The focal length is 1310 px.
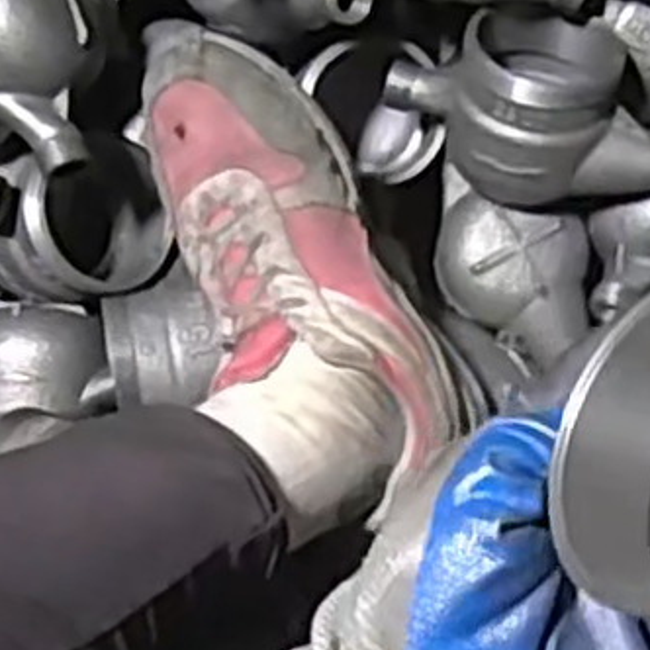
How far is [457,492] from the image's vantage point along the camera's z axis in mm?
331

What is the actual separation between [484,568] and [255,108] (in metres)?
0.30

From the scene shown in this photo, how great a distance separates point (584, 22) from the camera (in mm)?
647

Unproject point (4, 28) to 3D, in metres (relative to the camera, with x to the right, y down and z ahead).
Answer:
(-0.135, -0.125, 0.574)

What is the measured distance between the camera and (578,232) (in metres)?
0.69

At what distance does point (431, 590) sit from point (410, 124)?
0.46 metres

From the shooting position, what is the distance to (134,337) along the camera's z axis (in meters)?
0.64

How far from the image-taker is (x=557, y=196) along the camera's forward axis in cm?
65.1

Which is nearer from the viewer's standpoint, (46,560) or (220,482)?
(46,560)

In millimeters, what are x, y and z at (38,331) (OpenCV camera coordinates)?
(-142, 4, 659)

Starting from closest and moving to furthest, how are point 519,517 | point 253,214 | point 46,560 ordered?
point 519,517 < point 46,560 < point 253,214

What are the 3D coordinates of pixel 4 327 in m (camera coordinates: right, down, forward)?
(-0.157, 0.002, 0.656)

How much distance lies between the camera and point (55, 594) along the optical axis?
16.02 inches

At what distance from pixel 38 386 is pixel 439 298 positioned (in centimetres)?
21.6

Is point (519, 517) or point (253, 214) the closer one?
point (519, 517)

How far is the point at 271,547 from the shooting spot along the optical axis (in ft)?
1.62

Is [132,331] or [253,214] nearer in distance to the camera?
[253,214]

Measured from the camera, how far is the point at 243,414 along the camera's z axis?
1.716 feet

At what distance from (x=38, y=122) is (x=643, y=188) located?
0.29 metres

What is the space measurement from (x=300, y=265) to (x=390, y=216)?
0.629 ft

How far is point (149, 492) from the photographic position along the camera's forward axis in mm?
460

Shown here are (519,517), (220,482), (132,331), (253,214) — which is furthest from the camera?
(132,331)

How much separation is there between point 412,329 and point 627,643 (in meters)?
0.25
